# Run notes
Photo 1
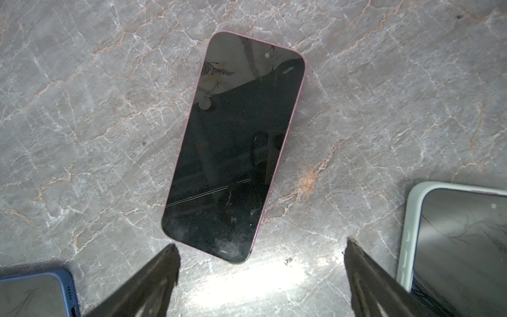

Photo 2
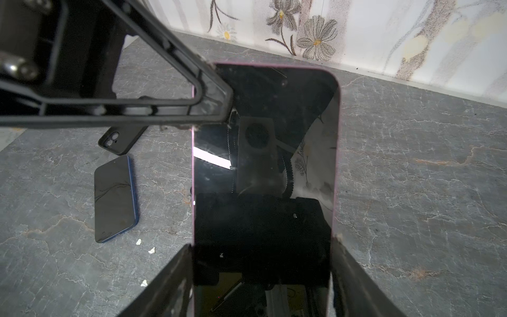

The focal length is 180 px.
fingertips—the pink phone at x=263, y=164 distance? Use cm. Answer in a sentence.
The distance from the fingertips to the pink phone at x=263, y=164 is 4.5 cm.

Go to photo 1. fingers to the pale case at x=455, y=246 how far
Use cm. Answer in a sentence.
The distance separating the pale case at x=455, y=246 from the fingertips is 13.0 cm.

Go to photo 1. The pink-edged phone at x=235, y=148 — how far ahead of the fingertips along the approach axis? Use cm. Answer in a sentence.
The approach-axis offset between the TCP and the pink-edged phone at x=235, y=148 is 5.3 cm.

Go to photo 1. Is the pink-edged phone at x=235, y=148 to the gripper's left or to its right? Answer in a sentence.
Aligning the TCP with the pink-edged phone at x=235, y=148 requires a shift to the left.

